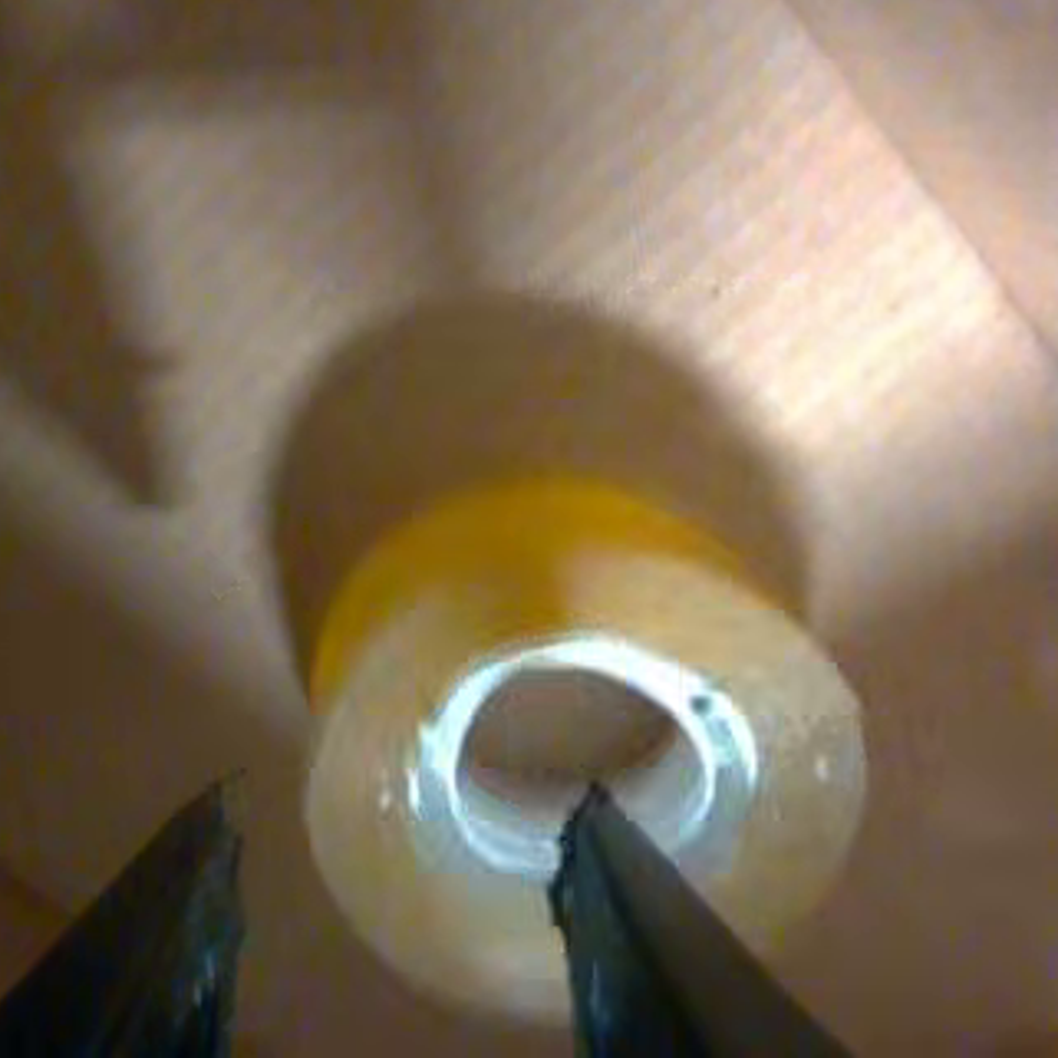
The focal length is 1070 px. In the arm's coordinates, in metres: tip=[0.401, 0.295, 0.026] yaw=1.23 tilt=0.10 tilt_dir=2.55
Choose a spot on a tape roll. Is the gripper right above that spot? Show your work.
Tape roll: at (588, 759)
Going straight down, the gripper lands at: (401, 782)
Gap right in the picture ≈ 0.023 m
Gap up in the picture ≈ -0.011 m (as if seen from straight overhead; perspective puts the point's pixel above the landing spot)
Picture right, in the arm's axes = (cos(yaw), sin(yaw)) = (cos(1.23), sin(1.23)) = (0.334, 0.942)
Picture up, in the arm's axes = (-sin(yaw), cos(yaw)) = (-0.942, 0.334)
Move = gap right · picture right + gap up · picture up = 0.023 · (0.334, 0.942) + (-0.011) · (-0.942, 0.334) = (0.018, 0.018) m
Goal = tip + move = (0.401, 0.295) + (0.018, 0.018) = (0.419, 0.313) m
Distance to move = √(0.018² + 0.018²) = 0.025 m
Lined up (within 0.02 m)? 0.025 ≥ 0.02, so no
